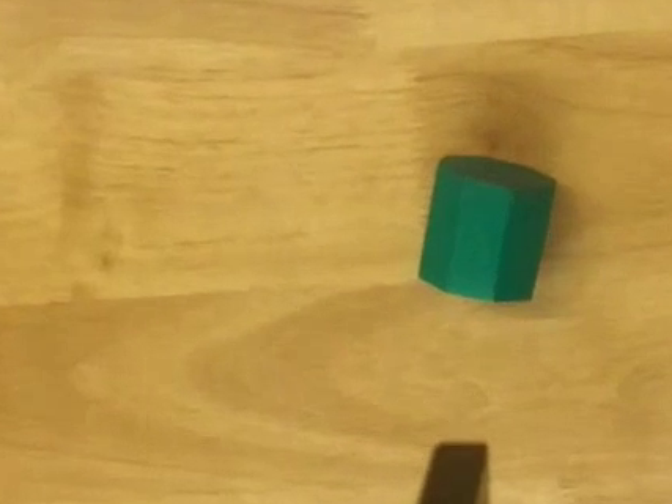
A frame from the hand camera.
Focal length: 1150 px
Find the distance between the point at [18, 153] and the point at [90, 14].
A: 28 millimetres B: 109 millimetres C: 14 millimetres D: 55 millimetres
Answer:
D
depth of the point at [18, 153]
A: 193 millimetres B: 427 millimetres C: 287 millimetres
Answer:
B
Depth of the point at [557, 177] from the viewer?
A: 1728 millimetres B: 177 millimetres C: 378 millimetres D: 809 millimetres
Answer:
C
Could you estimate how far the point at [400, 150] is from the camera?
A: 732 millimetres B: 391 millimetres
Answer:
B
Distance from the point at [476, 374] to the point at [345, 106]?
A: 101 millimetres B: 57 millimetres C: 311 millimetres D: 177 millimetres
Answer:
A
At what distance from the camera does the point at [589, 194] appear?
A: 178 millimetres B: 377 millimetres C: 797 millimetres
Answer:
B
